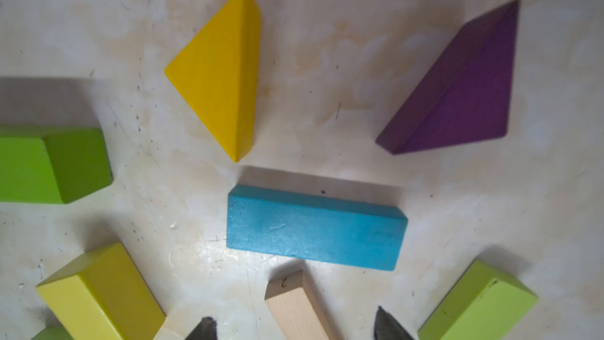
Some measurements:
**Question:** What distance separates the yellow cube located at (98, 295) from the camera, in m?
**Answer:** 0.128

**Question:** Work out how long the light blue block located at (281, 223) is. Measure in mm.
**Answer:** 89

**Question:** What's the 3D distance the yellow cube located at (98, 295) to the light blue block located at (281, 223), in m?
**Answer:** 0.105

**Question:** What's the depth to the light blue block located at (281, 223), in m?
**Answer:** 0.122

